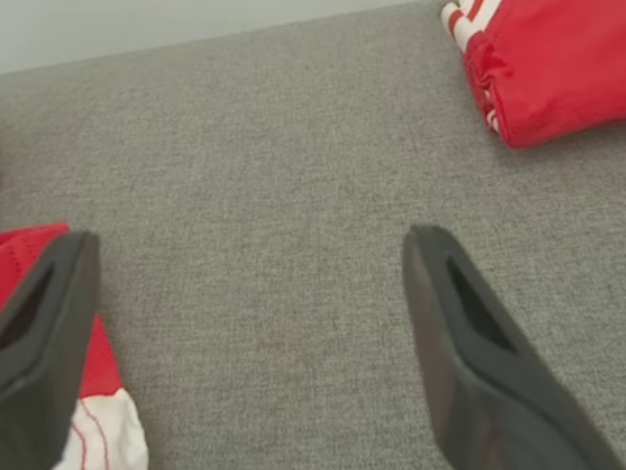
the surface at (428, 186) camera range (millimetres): 233
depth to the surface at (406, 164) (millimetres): 241
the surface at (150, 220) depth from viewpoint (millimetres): 230
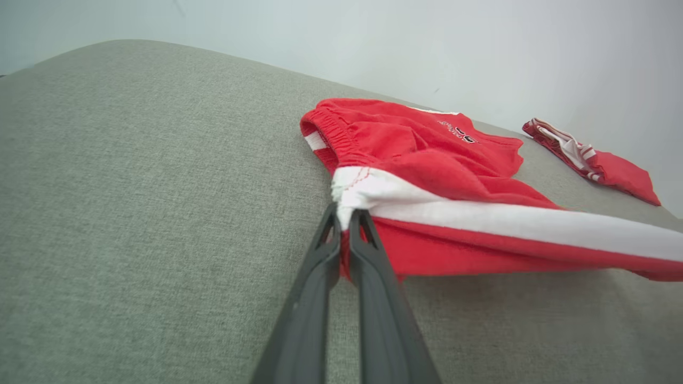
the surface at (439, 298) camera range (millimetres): 166
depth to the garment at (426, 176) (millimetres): 121
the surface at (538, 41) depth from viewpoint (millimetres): 530
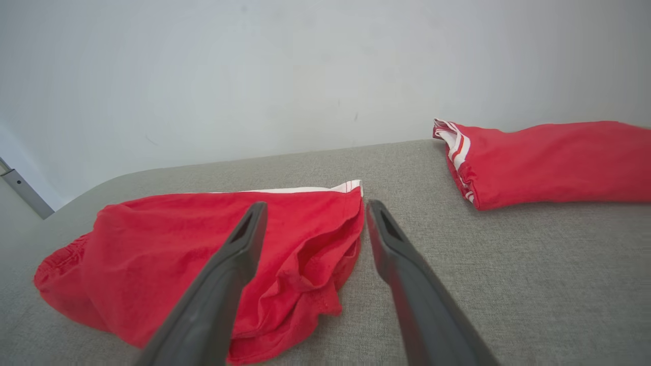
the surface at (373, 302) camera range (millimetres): 146
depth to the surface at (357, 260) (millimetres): 170
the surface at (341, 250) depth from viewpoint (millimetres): 167
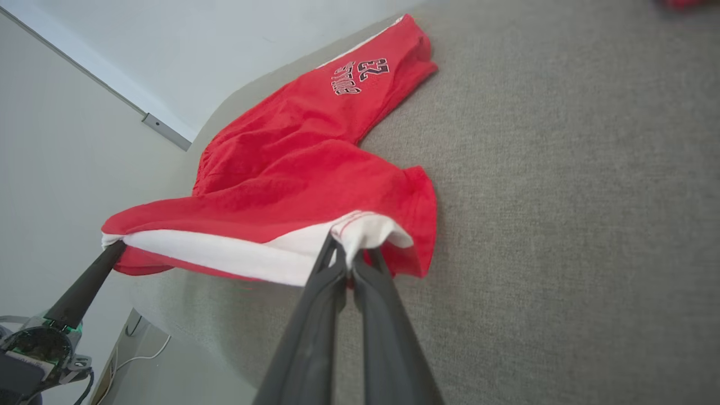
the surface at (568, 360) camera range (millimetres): 94
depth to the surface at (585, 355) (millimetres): 92
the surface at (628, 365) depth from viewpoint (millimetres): 85
